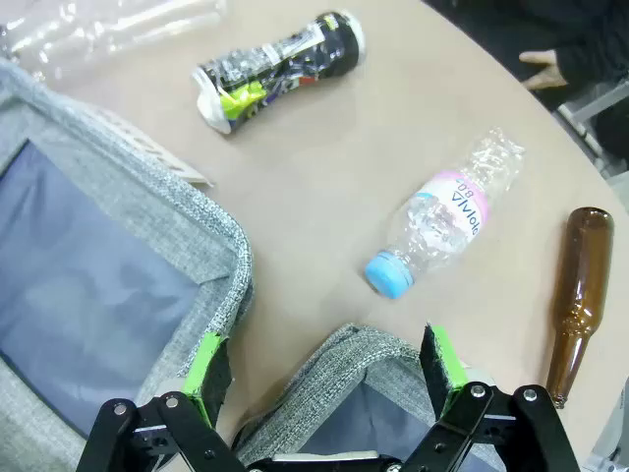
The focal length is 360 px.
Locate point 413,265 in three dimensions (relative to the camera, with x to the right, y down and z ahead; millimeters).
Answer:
(67, 16, 238)

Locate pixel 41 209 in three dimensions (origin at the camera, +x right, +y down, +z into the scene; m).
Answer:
(-0.225, -0.027, 0.231)

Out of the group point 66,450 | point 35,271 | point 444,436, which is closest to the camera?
point 444,436

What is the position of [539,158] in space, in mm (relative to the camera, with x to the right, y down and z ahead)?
(231, -86, 310)

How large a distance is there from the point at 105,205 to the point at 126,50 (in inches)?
5.91

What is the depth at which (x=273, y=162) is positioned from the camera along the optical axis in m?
0.268

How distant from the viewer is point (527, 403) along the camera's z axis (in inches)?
3.14

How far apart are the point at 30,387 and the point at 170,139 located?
0.239 m

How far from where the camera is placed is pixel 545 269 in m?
0.295

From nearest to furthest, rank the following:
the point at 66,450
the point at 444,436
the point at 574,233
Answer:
the point at 444,436 → the point at 66,450 → the point at 574,233

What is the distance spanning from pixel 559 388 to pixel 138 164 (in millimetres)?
374

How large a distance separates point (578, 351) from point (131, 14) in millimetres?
533

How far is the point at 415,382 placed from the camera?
247 millimetres

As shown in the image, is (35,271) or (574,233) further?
(574,233)

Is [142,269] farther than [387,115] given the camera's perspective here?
No

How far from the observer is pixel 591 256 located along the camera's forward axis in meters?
0.265

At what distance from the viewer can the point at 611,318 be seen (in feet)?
1.001

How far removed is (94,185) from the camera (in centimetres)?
23.7

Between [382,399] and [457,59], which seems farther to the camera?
[457,59]

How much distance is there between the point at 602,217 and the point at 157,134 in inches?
16.32

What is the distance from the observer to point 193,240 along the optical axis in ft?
0.776

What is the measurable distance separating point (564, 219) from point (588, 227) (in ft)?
0.114

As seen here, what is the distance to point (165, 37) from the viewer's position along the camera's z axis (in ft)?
0.880
